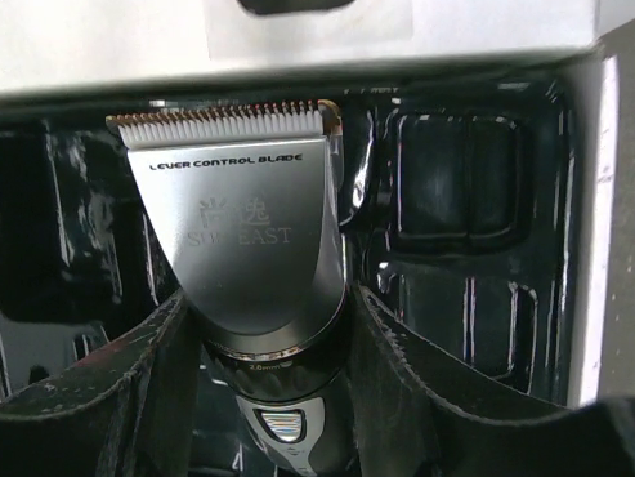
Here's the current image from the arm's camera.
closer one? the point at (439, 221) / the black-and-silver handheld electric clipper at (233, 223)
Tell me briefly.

Closer: the black-and-silver handheld electric clipper at (233, 223)

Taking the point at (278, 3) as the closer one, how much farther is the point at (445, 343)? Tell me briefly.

Just about 1.4 inches.

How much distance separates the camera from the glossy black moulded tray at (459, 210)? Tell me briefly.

Roughly 7.5 inches.

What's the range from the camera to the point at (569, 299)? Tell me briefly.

The point at (569, 299) sits about 7.2 inches away.

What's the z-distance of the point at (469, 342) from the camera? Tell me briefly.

It's about 7.9 inches away.

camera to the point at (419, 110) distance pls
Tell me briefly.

The camera is 7.2 inches from the point at (419, 110).

